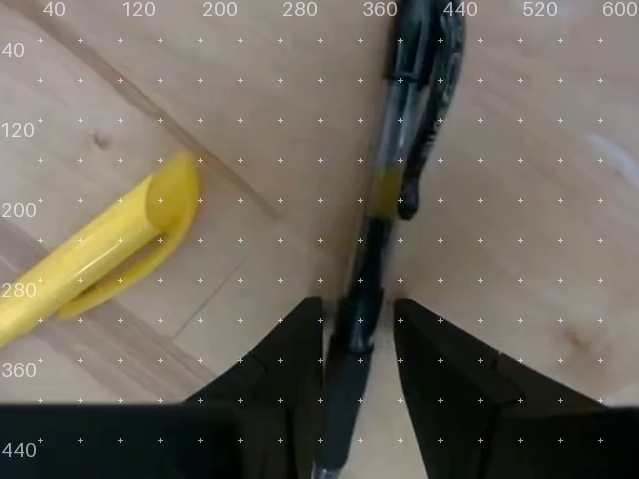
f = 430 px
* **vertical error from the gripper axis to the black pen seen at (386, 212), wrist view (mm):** up: 29
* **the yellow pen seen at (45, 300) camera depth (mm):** 98
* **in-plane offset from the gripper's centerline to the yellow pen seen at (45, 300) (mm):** left: 72 and up: 9
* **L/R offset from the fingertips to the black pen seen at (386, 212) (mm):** right: 5
